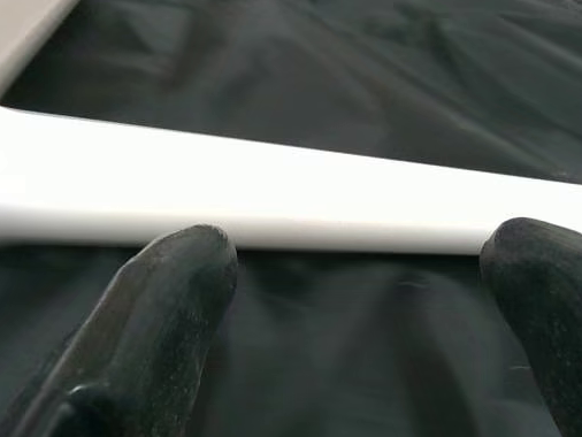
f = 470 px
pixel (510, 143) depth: 255 mm
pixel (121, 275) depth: 73 mm
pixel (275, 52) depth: 289 mm
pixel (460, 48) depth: 357 mm
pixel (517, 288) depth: 83 mm
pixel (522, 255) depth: 82 mm
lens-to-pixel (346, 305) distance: 149 mm
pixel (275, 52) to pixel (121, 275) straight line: 243 mm
